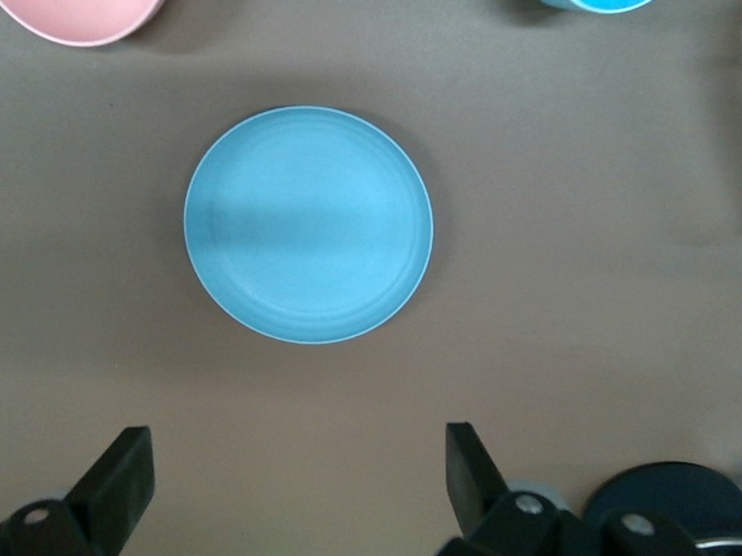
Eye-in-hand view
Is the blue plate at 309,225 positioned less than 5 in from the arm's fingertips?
No

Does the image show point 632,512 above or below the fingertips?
Below

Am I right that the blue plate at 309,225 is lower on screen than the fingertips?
No

